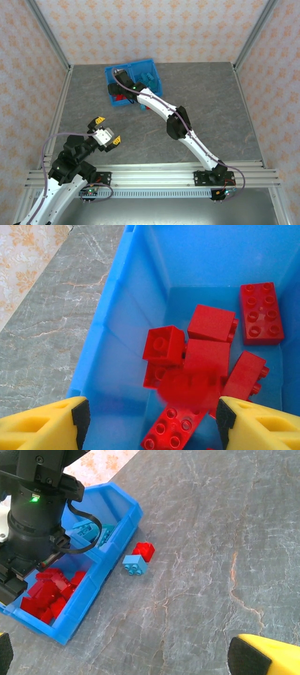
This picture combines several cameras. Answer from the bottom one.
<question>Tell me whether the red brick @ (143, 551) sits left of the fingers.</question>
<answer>No</answer>
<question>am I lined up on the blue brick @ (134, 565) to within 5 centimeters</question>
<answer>No</answer>
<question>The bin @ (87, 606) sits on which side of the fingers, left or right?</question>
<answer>Left</answer>
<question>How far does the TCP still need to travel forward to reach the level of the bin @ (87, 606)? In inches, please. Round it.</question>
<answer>About 9 inches</answer>
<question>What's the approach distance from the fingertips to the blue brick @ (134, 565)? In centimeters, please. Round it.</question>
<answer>About 28 centimeters</answer>
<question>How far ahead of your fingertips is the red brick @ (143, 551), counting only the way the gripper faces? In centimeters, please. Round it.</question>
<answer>About 31 centimeters</answer>
